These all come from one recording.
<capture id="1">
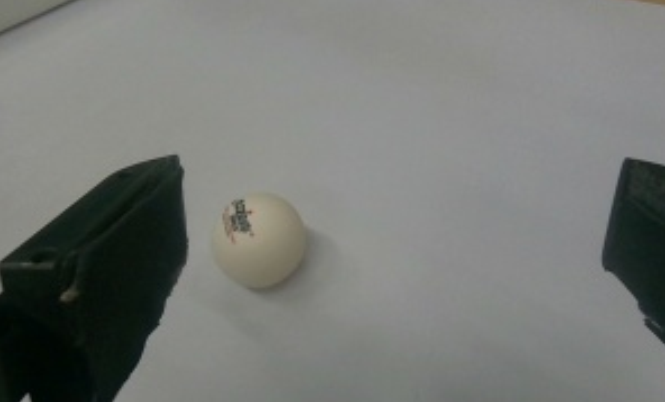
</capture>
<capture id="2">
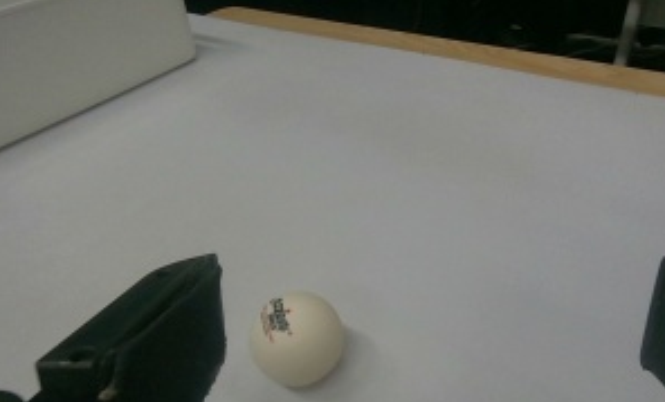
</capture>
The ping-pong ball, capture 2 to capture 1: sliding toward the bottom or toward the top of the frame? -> toward the top
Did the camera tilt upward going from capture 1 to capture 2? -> yes
